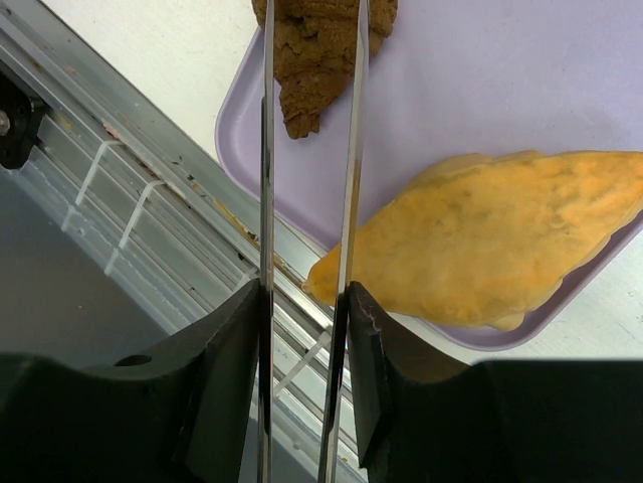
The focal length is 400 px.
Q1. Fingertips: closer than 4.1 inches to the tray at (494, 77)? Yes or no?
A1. No.

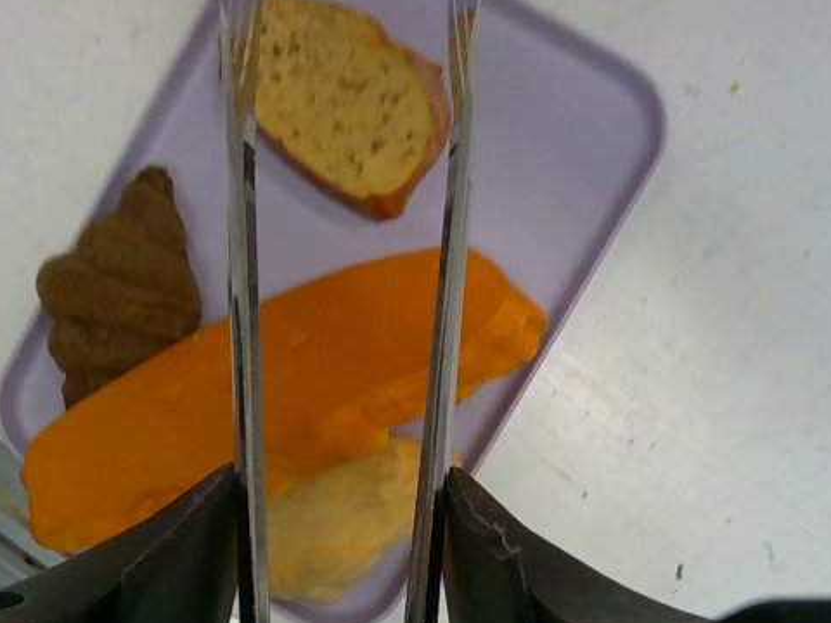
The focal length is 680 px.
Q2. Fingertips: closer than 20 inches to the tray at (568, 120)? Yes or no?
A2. Yes.

